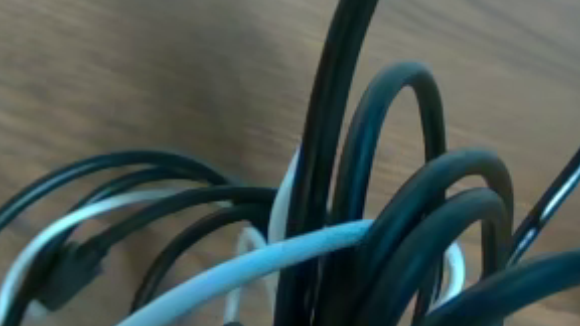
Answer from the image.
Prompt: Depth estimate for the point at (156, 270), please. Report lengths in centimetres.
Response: 31.5 cm or so.

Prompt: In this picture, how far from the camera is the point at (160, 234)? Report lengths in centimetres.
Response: Looks like 33.0 cm.

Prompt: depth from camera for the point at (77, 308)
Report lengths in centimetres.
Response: I'd say 30.4 cm.

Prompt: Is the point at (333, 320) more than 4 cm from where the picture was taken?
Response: Yes.

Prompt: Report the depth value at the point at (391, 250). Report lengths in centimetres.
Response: It's 9.2 cm away.

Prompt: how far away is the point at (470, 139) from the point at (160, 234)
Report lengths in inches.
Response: That's roughly 8.4 in.

